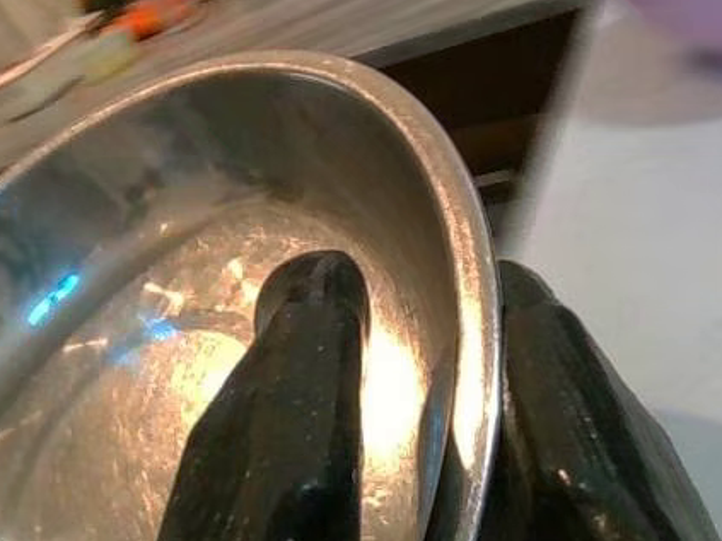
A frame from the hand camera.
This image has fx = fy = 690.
How far is the spot at column 5, row 463 from the spot at column 183, row 499 (inches)?
=> 5.2 inches
What's the camera depth reading for the spot at column 299, row 69 (inches)?
=> 5.1 inches
Give me the range from the camera to the spot at column 627, row 234. Answer in inches.
=> 8.0 inches
